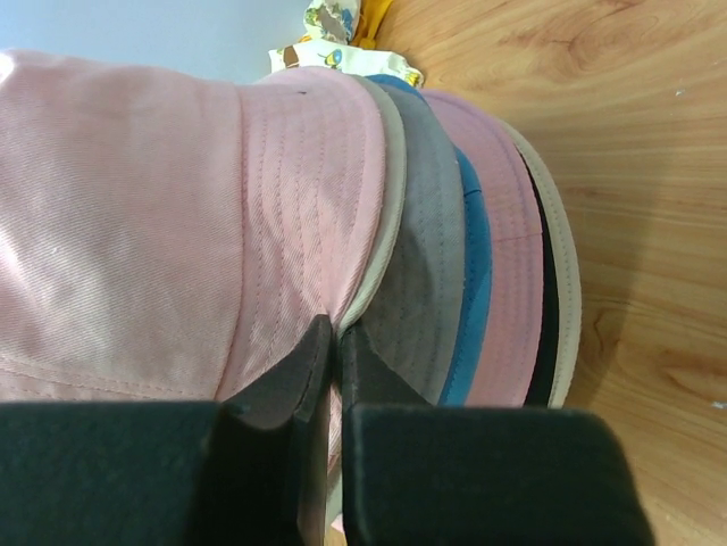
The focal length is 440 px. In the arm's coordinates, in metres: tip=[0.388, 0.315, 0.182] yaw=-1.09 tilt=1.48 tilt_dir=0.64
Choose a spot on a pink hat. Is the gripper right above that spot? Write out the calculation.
Pink hat: pixel (185, 216)
Where the gripper would land: (341, 328)
Offset right in the picture ≈ -0.004 m
Offset up in the picture ≈ 0.028 m
Picture right, in the arm's axes = (cos(yaw), sin(yaw)) = (cos(-1.09), sin(-1.09)) = (0.462, -0.887)
Picture up, in the arm's axes = (-sin(yaw), cos(yaw)) = (0.887, 0.462)
Move = offset right × picture right + offset up × picture up = -0.004 × (0.462, -0.887) + 0.028 × (0.887, 0.462) = (0.023, 0.016) m
Goal = tip + move = (0.388, 0.315) + (0.023, 0.016) = (0.411, 0.331) m
Distance to move = √(0.023² + 0.016²) = 0.028 m
Lined up (within 0.02 m)? 0.028 ≥ 0.02, so no
